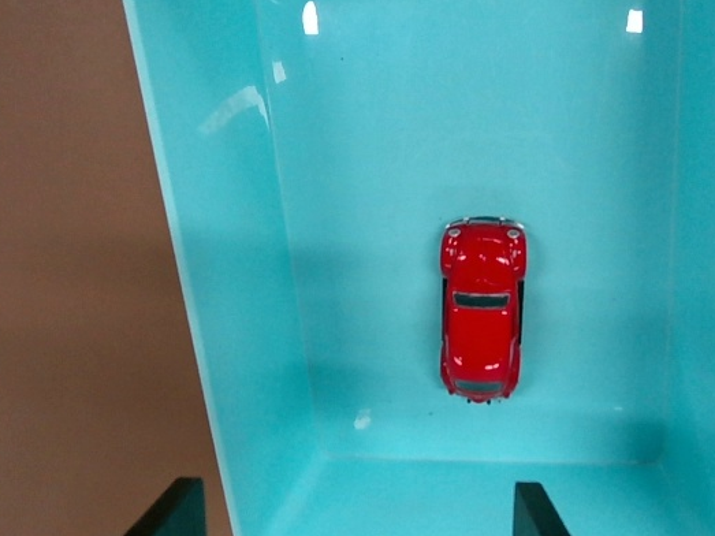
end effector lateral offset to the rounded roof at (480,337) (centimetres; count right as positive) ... +5.6
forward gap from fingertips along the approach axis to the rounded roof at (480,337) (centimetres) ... 12.2
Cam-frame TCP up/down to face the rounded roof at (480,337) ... up
